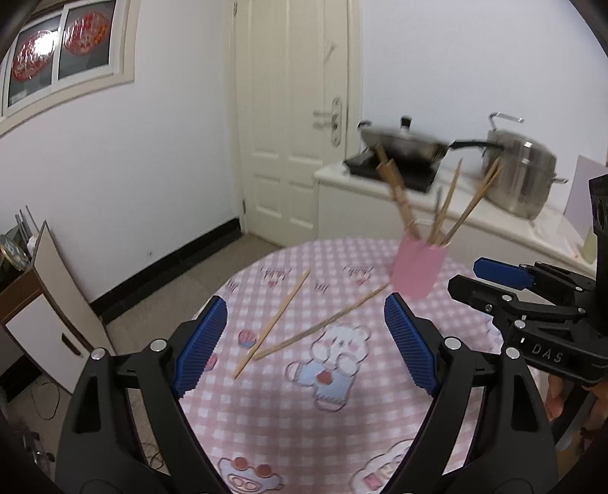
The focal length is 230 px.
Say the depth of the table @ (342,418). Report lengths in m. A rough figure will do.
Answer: 0.20 meters from the camera.
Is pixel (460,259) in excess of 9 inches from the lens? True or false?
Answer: true
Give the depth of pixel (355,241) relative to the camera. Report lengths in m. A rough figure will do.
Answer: Around 0.52 meters.
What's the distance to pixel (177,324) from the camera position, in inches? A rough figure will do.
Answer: I'd say 43 inches.
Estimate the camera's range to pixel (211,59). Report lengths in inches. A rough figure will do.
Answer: Pixel (211,59) sits about 46 inches away.
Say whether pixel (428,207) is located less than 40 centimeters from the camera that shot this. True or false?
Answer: false
